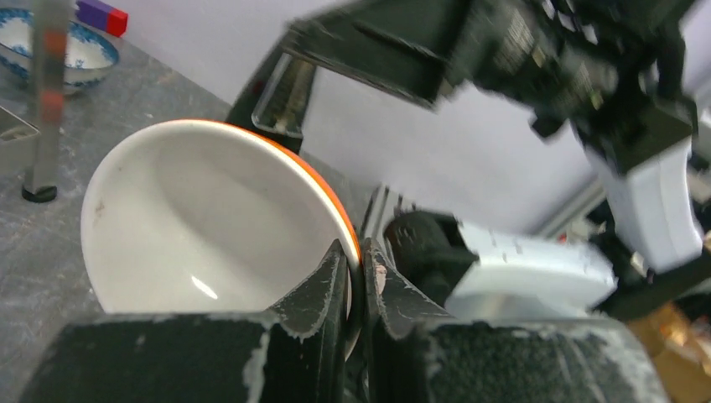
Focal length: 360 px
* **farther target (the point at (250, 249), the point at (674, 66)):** point at (674, 66)
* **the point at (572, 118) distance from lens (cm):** 25.5
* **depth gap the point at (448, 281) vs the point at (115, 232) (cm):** 18.5
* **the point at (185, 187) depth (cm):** 15.6
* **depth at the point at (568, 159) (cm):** 60.4
